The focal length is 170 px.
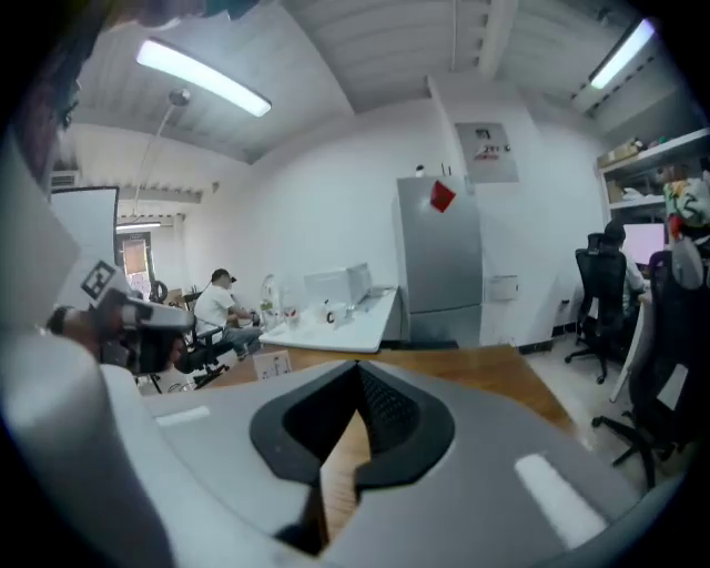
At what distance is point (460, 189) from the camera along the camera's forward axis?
882mm

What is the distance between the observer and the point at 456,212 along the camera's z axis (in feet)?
2.994

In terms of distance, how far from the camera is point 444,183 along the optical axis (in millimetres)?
891
